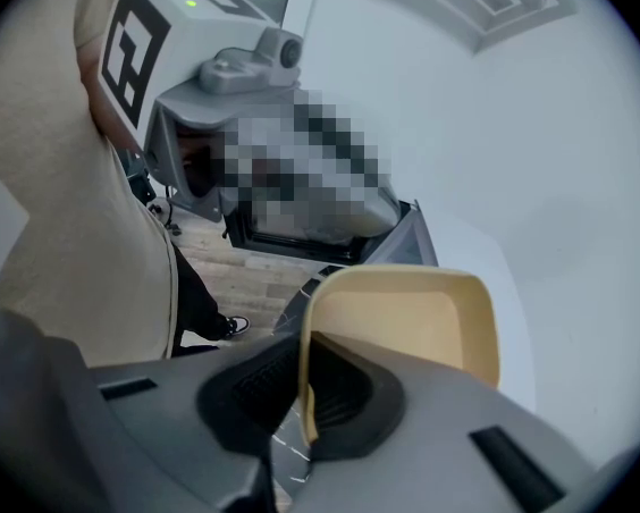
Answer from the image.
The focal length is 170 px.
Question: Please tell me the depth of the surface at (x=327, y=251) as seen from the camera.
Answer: Close to 42.2 centimetres.

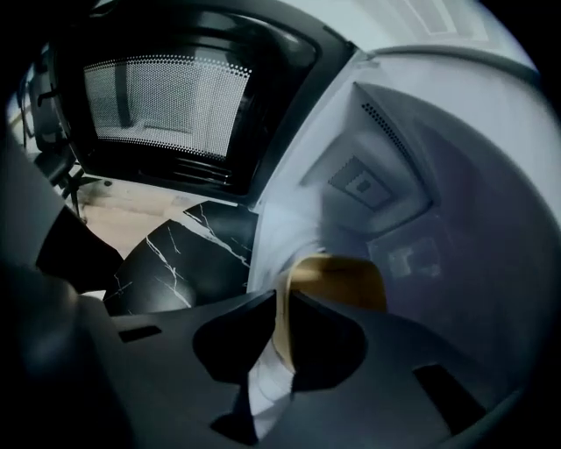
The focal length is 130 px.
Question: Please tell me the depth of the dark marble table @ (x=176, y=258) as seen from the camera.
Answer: Close to 15.3 centimetres.

